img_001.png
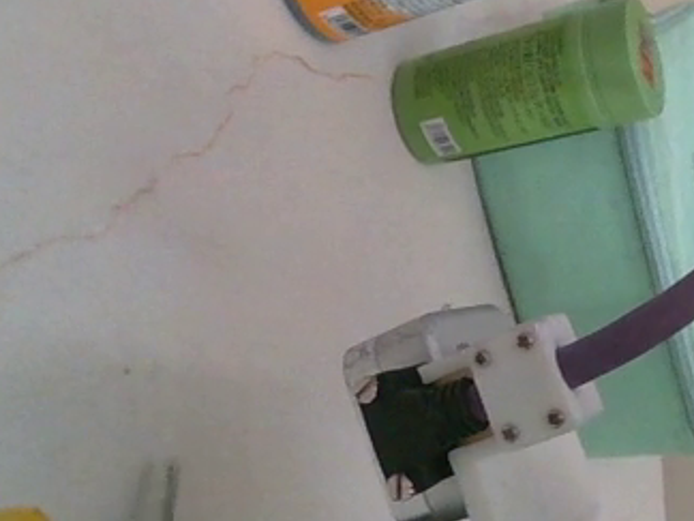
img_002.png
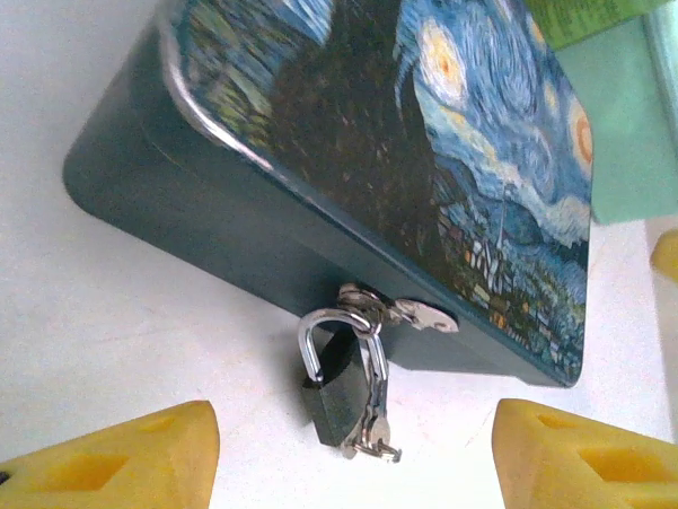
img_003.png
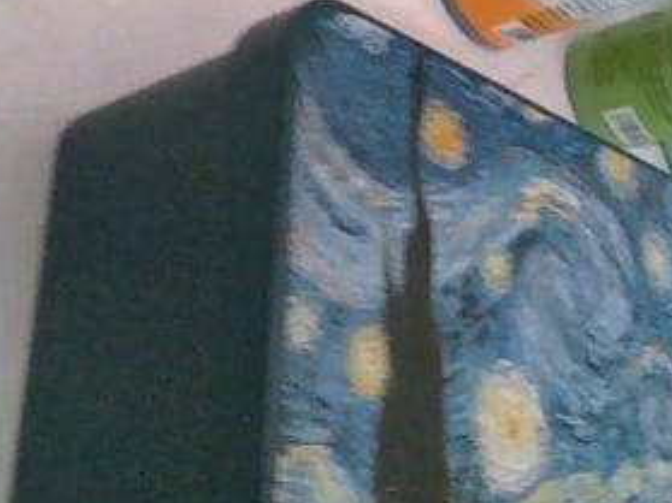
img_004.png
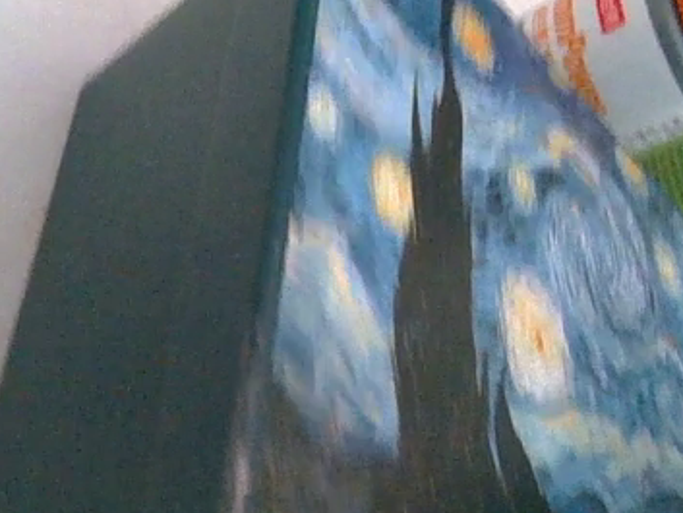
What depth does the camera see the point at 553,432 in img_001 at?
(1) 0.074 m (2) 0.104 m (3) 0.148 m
(3)

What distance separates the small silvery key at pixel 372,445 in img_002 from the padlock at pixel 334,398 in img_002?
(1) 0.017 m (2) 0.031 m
(2)

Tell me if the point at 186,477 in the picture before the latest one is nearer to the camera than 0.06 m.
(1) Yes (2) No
(2)

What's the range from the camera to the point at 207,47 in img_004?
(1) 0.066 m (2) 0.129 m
(2)

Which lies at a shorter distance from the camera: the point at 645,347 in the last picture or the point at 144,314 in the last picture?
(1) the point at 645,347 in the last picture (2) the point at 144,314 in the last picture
(2)

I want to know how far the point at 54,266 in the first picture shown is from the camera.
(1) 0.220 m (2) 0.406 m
(1)

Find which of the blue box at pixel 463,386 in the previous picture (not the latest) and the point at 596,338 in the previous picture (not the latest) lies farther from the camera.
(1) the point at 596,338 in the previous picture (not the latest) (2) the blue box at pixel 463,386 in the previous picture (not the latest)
(1)

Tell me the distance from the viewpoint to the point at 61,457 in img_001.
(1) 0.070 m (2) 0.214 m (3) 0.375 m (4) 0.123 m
(2)

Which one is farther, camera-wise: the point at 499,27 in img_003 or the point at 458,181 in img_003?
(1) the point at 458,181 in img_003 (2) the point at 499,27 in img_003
(2)

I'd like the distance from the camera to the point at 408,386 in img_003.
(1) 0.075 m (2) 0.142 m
(2)

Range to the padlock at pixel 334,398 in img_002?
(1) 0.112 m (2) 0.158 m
(2)

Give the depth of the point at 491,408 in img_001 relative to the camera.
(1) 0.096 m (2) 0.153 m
(2)

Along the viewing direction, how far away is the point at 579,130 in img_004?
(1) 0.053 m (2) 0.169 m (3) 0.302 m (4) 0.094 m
(2)

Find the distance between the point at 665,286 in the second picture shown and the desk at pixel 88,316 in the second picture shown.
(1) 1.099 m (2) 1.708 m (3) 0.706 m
(3)

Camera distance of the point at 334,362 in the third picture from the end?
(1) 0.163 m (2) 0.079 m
(1)

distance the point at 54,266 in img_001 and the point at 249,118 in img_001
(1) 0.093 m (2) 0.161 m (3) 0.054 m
(1)

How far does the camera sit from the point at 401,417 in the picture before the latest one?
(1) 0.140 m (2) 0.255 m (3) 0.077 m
(1)

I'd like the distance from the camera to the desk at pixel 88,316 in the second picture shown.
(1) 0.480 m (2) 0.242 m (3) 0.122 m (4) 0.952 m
(3)

